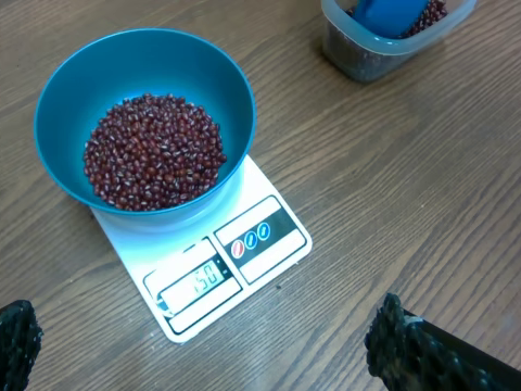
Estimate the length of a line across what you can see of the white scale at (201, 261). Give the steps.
True span ~ 15.0 cm
Edge pixels: (133, 280), (278, 193)
Apparent span = sqrt((278 - 133)**2 + (280 - 193)**2) = 169 px
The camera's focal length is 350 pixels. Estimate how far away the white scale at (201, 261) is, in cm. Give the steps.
Depth = focal length * true span / apparent span = 350 * 15.0 / 169 = 31.1 cm
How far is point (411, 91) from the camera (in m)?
0.41
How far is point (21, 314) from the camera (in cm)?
8.8
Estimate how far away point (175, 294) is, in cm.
29.7
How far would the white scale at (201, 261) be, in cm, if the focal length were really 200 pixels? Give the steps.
Depth = focal length * true span / apparent span = 200 * 15.0 / 169 = 17.8 cm
